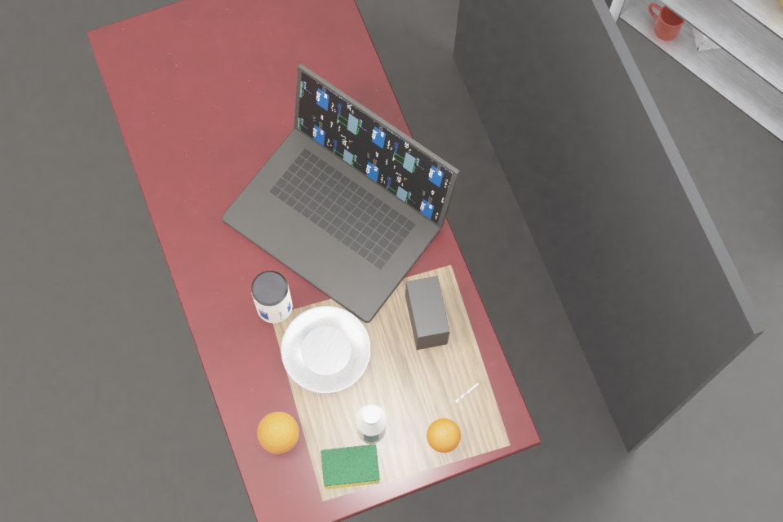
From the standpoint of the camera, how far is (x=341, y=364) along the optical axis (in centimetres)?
238.3

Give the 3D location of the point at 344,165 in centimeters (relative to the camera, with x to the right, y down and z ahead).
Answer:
(-9.0, -18.4, 249.8)

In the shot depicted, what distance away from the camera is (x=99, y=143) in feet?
10.78

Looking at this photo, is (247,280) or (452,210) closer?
(247,280)

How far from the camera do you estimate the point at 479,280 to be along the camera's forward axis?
10.445 feet

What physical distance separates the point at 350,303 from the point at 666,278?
0.58m

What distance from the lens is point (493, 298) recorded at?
3169 millimetres

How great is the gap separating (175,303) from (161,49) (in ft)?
2.55

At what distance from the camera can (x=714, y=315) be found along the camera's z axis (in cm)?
217.2

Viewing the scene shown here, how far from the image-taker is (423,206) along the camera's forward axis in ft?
7.99

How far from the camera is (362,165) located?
246.0 cm

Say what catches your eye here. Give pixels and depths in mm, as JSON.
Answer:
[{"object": "block", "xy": [426, 312], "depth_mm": 2325}, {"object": "can", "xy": [272, 296], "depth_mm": 2300}]

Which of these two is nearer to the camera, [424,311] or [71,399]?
[424,311]

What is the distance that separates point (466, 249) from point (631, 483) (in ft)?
2.24

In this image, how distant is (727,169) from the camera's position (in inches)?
129.19

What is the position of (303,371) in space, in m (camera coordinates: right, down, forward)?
(-0.161, 0.201, 2.372)

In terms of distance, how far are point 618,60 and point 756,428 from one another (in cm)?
124.8

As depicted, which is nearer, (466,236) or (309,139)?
(309,139)
